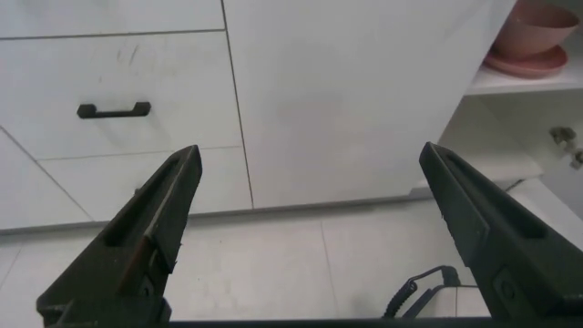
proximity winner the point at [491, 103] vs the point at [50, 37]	the point at [50, 37]
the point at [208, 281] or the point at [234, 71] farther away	the point at [208, 281]
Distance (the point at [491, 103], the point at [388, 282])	25.6 inches
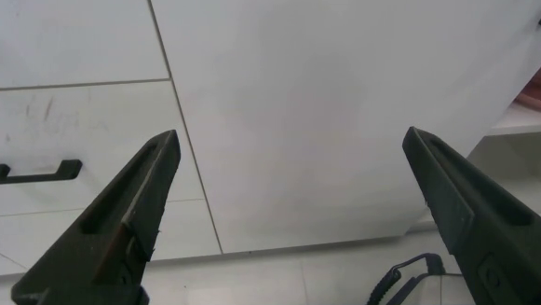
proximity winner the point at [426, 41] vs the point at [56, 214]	the point at [426, 41]
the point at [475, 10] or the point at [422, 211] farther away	the point at [422, 211]
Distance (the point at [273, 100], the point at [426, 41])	6.3 inches
